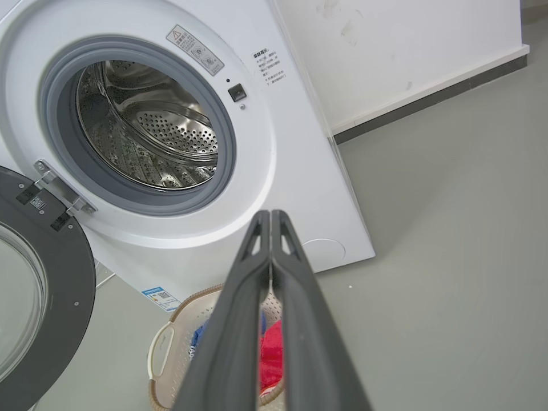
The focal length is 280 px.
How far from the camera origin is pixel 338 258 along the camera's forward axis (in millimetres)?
649

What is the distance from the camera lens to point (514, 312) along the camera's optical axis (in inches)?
18.81

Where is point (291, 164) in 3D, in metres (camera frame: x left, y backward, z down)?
(-0.028, -0.488, -0.071)

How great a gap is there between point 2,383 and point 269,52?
0.68 m

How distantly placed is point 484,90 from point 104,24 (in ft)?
3.59

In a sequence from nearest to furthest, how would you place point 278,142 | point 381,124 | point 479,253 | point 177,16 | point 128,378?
point 177,16
point 278,142
point 479,253
point 128,378
point 381,124

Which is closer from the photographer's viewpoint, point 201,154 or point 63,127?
point 63,127

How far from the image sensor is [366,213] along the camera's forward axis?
0.79m

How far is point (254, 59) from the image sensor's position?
0.38m

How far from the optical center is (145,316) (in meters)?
0.91

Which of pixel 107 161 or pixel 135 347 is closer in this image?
pixel 107 161

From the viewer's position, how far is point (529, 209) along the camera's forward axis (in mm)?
588

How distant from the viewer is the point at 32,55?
39.8 centimetres

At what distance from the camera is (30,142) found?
1.620 feet

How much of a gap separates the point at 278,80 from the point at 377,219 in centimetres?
49.6

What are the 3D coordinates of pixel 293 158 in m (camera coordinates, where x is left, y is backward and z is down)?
(-0.032, -0.480, -0.081)

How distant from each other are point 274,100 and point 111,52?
0.24 metres

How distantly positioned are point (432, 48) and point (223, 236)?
2.891 feet

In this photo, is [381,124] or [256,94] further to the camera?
[381,124]

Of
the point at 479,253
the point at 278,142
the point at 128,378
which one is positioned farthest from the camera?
the point at 128,378

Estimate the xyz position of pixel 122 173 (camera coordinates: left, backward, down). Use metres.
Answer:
(0.345, -0.626, -0.074)

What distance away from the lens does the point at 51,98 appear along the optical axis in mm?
440

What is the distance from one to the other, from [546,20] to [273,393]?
1592 mm
